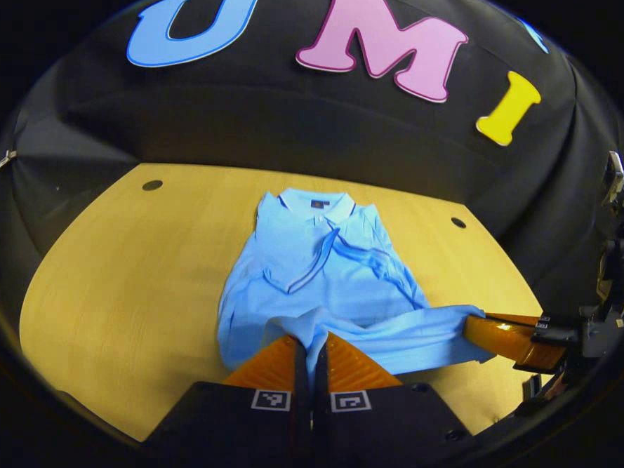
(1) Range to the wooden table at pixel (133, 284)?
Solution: 0.241 m
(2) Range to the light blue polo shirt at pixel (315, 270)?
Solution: 0.322 m
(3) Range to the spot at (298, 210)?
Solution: 0.432 m
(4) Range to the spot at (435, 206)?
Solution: 0.577 m
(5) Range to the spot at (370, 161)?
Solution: 0.518 m
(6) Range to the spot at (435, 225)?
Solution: 0.494 m
